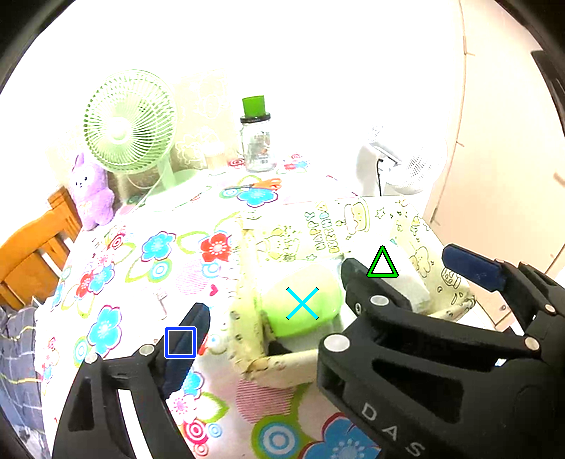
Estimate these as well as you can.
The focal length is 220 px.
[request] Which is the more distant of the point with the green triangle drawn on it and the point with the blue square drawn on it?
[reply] The point with the green triangle drawn on it sits farther back.
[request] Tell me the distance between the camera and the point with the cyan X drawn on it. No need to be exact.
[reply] Estimated at 0.21 m.
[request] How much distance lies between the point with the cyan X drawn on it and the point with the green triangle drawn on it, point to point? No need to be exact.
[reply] Approximately 0.09 m.
